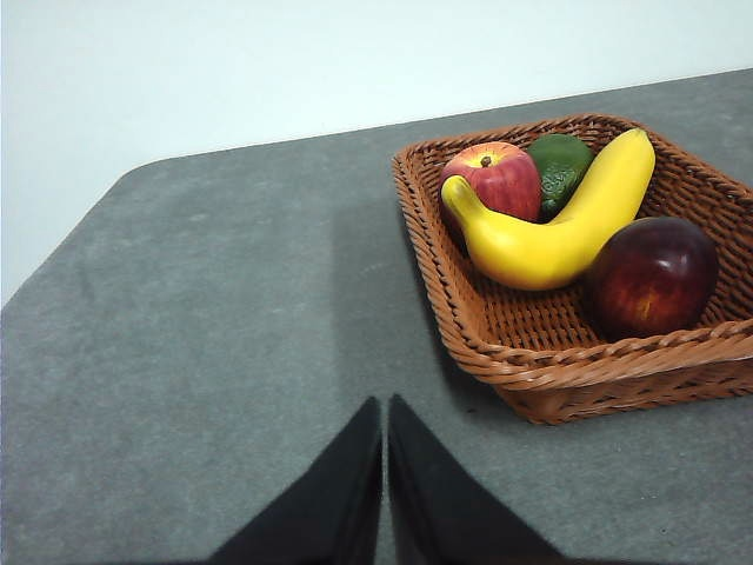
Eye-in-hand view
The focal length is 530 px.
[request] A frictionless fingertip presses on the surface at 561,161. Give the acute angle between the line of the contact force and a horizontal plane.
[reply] 58 degrees
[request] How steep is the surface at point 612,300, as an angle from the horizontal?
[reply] 80 degrees
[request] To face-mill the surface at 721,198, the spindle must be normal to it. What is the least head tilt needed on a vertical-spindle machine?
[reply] 68 degrees
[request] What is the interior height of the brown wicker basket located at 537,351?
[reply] 5.3 centimeters
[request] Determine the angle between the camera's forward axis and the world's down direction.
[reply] 58 degrees
